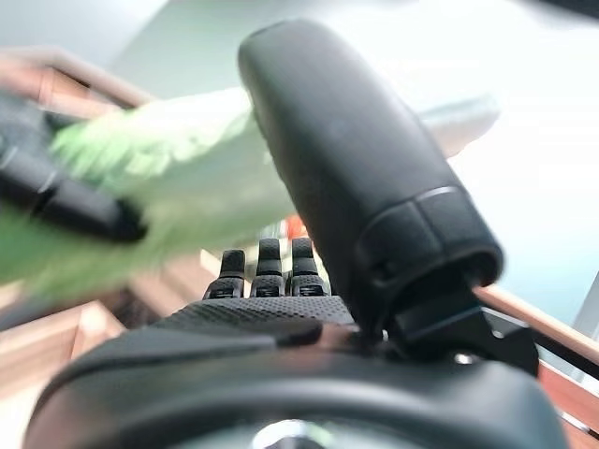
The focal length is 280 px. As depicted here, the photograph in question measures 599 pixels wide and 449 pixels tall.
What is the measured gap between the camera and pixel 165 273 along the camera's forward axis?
1.417 feet

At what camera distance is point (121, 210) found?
133mm

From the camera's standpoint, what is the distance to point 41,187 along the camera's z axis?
0.114 metres

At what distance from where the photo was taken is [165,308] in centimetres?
43.6

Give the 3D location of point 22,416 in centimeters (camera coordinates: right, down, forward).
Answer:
(-38.7, 28.2, 38.7)

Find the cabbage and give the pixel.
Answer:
(188, 159)

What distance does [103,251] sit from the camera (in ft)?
0.470

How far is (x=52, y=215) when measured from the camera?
121 mm

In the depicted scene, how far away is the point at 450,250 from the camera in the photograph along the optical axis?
0.173 ft

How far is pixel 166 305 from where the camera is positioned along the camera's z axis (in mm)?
434
